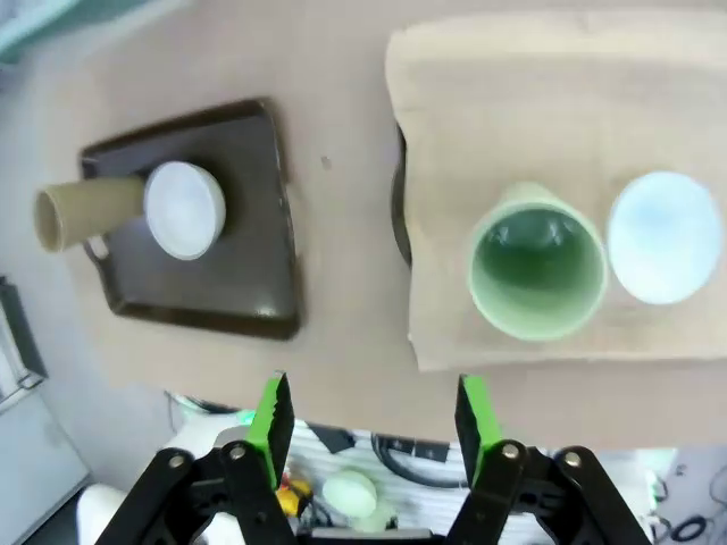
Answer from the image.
Query: How far from the camera would you say the point at (532, 429) is?
[A] 0.136 metres
[B] 0.073 metres
[C] 0.251 metres
[D] 0.464 metres
Result: [D] 0.464 metres
Query: How far from the camera would you say the point at (352, 369) is?
[A] 0.298 metres
[B] 0.518 metres
Result: [B] 0.518 metres
Query: How far from the camera would you say the green cup located at (534, 265) is?
[A] 1.180 metres
[B] 0.348 metres
[C] 2.172 metres
[D] 0.640 metres
Result: [B] 0.348 metres
Query: How far from the camera would you say the point at (412, 152) is?
[A] 0.539 metres
[B] 0.784 metres
[C] 0.370 metres
Result: [C] 0.370 metres
Query: How far from the camera would you say the point at (506, 67) is?
[A] 0.068 metres
[B] 0.148 metres
[C] 0.320 metres
[D] 0.032 metres
Result: [C] 0.320 metres
Query: How far from the camera would you say the point at (646, 287) is?
[A] 0.194 metres
[B] 0.309 metres
Result: [B] 0.309 metres
Query: What is the depth value of the point at (209, 36)?
[A] 0.784 metres
[B] 0.419 metres
Result: [B] 0.419 metres
